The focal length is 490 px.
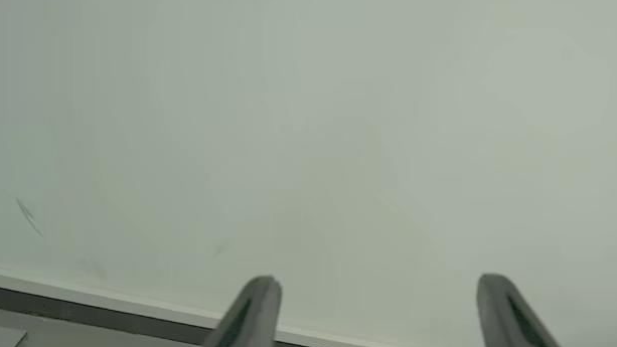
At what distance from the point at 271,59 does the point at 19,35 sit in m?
0.296

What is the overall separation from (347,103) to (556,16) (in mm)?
269

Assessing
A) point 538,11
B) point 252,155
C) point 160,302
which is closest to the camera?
point 538,11

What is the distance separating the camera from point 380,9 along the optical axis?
1.966 feet

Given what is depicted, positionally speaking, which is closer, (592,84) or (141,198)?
(592,84)

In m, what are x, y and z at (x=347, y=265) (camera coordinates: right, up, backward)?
(0.059, -0.137, -0.727)

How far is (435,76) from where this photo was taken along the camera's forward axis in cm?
62.1

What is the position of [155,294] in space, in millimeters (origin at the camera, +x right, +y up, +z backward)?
(-234, -187, -765)

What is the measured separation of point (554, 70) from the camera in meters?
0.606

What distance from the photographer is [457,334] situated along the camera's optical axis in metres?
0.763

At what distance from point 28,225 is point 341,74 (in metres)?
0.492

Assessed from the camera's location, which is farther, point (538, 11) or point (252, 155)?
point (252, 155)

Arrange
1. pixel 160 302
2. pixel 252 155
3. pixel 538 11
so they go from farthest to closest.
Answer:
pixel 160 302 → pixel 252 155 → pixel 538 11

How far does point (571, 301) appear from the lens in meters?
0.726

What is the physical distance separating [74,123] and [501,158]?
55.8 cm

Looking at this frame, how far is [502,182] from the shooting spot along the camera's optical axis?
2.174 ft

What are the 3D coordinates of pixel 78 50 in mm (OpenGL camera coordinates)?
(-272, 143, -642)

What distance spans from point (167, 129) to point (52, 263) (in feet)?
0.942

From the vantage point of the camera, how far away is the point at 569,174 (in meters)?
0.651

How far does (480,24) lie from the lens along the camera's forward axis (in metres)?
0.596

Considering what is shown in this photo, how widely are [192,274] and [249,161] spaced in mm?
204

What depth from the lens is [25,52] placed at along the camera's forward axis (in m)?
0.648

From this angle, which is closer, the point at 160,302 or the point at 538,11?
the point at 538,11
